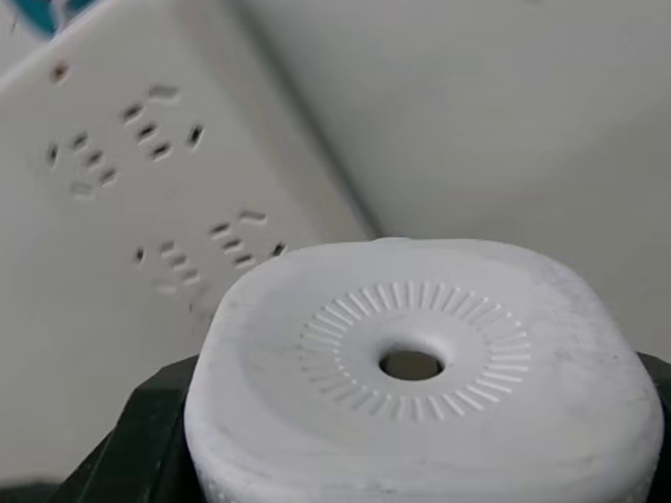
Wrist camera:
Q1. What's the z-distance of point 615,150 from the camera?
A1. 0.170 m from the camera.

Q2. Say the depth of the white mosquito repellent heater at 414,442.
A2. Around 0.062 m.

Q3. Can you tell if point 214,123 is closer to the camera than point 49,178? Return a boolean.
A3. true

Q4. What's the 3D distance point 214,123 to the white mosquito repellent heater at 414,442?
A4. Estimated: 0.134 m.

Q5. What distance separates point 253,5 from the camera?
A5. Depth: 0.184 m.

